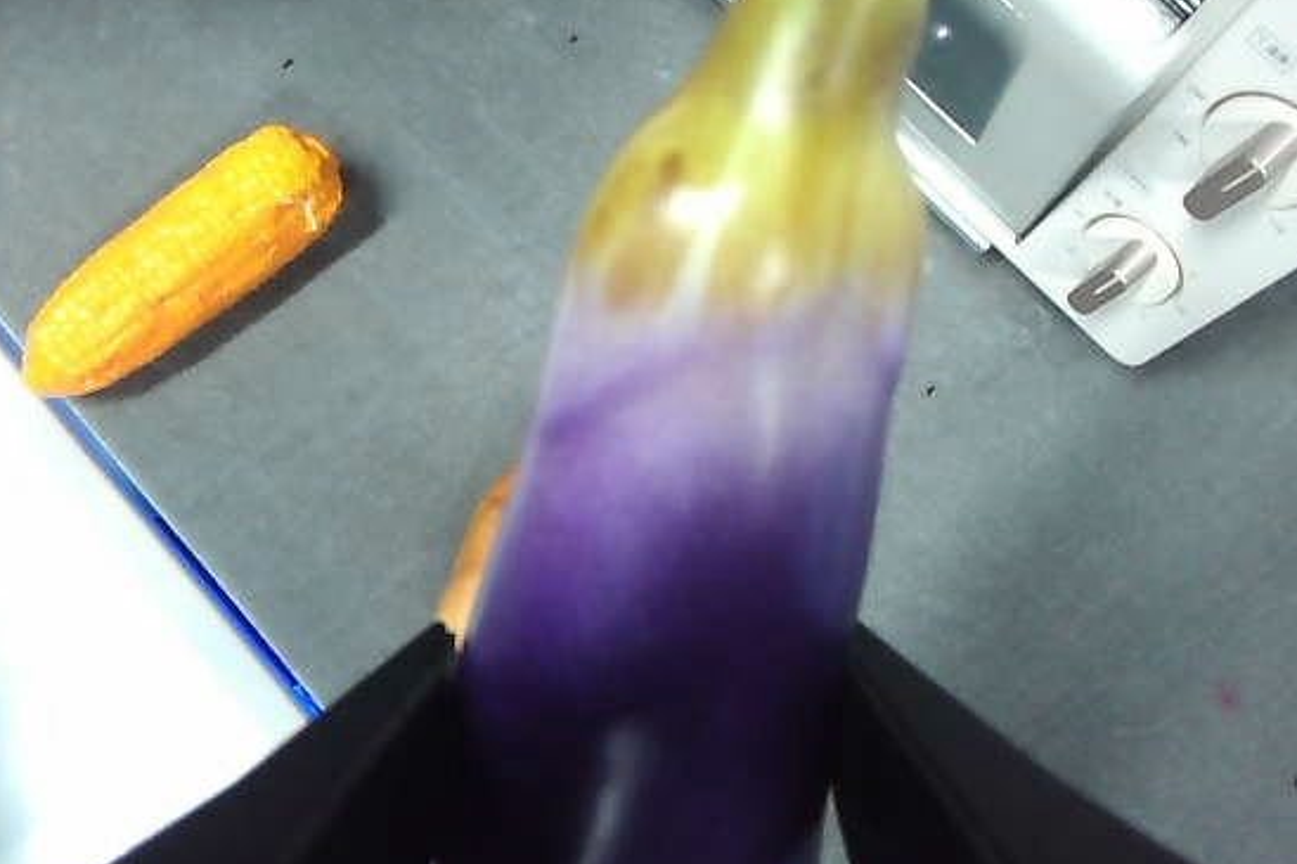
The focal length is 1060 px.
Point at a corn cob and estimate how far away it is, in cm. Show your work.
Position in the image: (218, 235)
Edge pixels: (27, 384), (329, 149)
Span in pixels = √((329 - 27)² + (384 - 149)²) = 383 px
Physical span ≈ 13.8 cm
Depth = focal length · physical span / span in pixels = 1060 · 13.8 / 383 = 38.2 cm
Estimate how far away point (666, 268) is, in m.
0.10
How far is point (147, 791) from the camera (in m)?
0.37
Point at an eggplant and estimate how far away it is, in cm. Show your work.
Position in the image: (649, 671)
Edge pixels: (536, 415), (878, 466)
Span in pixels = √((878 - 536)² + (466 - 415)²) = 346 px
Physical span ≈ 3.3 cm
Depth = focal length · physical span / span in pixels = 1060 · 3.3 / 346 = 10.1 cm
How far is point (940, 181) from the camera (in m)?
0.42
